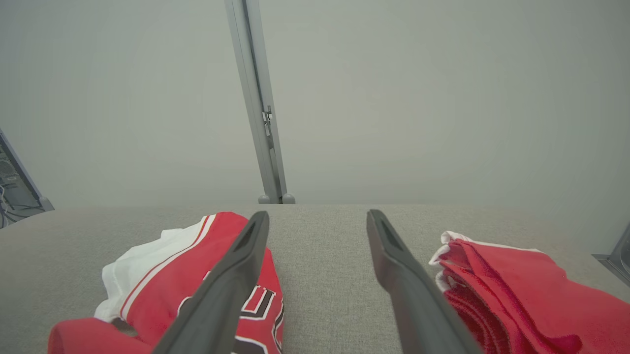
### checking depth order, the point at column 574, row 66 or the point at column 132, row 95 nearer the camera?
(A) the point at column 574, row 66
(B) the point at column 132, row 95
(A) the point at column 574, row 66

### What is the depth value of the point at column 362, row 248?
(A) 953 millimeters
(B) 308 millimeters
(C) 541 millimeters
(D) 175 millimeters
(B) 308 millimeters

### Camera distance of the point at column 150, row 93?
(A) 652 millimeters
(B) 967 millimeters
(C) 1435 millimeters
(A) 652 millimeters

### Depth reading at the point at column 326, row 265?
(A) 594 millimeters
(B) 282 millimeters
(B) 282 millimeters

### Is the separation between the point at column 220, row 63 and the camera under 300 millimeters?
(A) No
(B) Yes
(A) No

